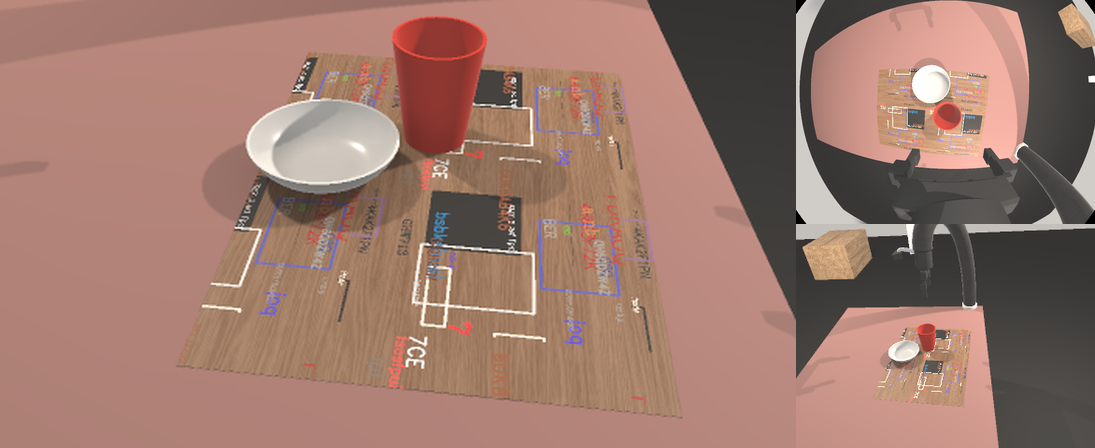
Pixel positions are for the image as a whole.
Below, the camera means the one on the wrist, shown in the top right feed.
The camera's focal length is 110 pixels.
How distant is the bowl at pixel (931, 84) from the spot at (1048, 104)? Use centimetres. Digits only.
155.9
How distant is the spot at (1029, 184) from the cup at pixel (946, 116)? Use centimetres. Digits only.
206.2
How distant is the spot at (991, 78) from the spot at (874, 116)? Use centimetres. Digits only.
56.3
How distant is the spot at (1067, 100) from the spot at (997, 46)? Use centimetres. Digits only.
185.4
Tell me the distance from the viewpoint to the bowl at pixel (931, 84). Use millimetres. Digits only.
433
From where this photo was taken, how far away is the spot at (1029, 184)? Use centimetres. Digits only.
125.2
